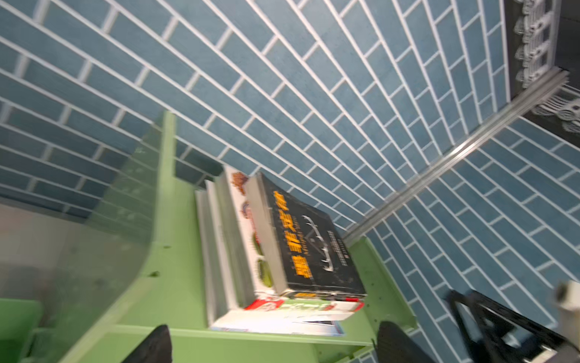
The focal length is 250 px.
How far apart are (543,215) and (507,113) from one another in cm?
27.1

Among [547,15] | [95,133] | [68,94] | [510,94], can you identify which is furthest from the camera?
[510,94]

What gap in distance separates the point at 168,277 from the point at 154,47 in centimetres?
30.7

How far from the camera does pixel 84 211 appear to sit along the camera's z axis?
0.501m

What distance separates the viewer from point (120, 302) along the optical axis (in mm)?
163

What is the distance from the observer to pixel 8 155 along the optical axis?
0.385 meters

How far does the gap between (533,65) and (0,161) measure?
1.143 meters

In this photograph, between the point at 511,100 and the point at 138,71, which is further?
the point at 511,100

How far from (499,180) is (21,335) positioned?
1023mm

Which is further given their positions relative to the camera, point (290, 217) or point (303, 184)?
point (303, 184)

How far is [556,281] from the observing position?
585 millimetres

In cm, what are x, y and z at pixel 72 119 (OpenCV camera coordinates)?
(-35.1, -9.3, 38.2)

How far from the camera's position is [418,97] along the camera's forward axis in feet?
1.999

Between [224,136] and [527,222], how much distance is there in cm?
74.7

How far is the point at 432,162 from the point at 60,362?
2.984 feet

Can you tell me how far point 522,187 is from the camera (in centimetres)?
68.1

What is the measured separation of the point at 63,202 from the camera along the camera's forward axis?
473 mm

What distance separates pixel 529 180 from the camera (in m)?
0.678

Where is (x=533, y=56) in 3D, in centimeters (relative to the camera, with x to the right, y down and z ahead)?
(57.4, -27.7, 64.8)

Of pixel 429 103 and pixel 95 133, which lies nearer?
pixel 95 133

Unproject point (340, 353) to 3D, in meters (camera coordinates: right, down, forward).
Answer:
(0.108, 0.354, 0.550)

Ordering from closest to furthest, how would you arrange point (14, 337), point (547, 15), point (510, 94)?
point (14, 337), point (547, 15), point (510, 94)

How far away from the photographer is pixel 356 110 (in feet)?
1.879
